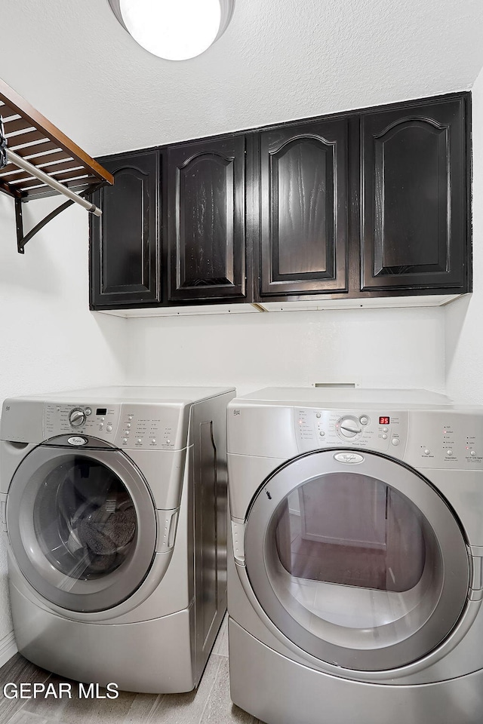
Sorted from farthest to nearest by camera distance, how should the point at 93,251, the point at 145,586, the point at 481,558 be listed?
1. the point at 93,251
2. the point at 145,586
3. the point at 481,558

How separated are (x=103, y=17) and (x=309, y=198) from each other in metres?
0.96

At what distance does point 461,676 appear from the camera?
109cm

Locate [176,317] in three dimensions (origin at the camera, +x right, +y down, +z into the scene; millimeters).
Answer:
(-393, -266, 2221)

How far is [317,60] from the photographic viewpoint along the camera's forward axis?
133 centimetres

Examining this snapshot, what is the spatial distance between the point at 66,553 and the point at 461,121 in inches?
90.7

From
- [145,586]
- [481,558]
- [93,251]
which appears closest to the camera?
[481,558]

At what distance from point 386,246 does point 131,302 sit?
125cm

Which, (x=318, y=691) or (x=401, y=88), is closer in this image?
(x=318, y=691)

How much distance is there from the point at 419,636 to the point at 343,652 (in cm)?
23

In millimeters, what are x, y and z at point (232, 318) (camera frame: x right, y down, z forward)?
(-50, -249, 2119)

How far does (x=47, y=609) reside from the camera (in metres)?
1.40

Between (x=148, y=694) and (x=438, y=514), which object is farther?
(x=148, y=694)

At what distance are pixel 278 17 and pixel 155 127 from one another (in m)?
0.77

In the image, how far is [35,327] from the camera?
168 centimetres

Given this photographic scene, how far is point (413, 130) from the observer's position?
154 cm

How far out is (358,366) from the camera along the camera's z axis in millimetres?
1916

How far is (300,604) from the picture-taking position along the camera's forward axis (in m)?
1.20

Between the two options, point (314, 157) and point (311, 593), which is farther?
point (314, 157)

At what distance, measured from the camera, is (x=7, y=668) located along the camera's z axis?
1476 millimetres

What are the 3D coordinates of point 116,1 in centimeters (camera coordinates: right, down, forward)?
(-36, -103, 105)

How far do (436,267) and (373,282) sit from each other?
0.25m

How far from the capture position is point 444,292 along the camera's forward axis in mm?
1509
